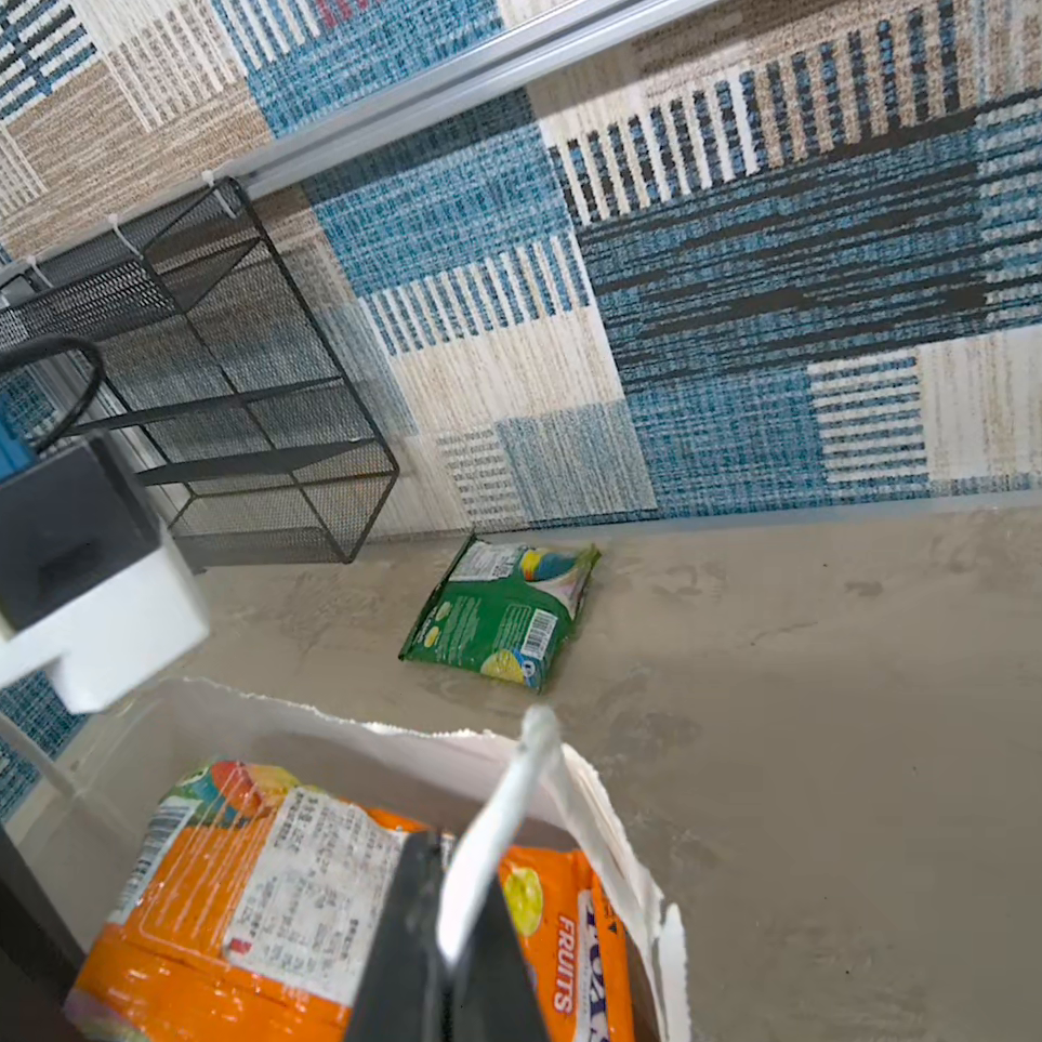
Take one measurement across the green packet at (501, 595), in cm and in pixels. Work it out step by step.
Real size ≈ 11.2 cm
Opposite edges: (476, 670), (520, 543)
Apparent size = √((520 - 476)² + (670 - 543)²) = 134 px
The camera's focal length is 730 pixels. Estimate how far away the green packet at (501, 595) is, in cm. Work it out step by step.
Distance from the camera = focal length · real size / apparent size = 730 · 11.2 / 134 = 61.0 cm
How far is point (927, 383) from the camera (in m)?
0.528
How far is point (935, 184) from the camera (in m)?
0.460
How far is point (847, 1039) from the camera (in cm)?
32.7
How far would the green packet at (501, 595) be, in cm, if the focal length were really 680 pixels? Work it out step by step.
Distance from the camera = focal length · real size / apparent size = 680 · 11.2 / 134 = 56.8 cm
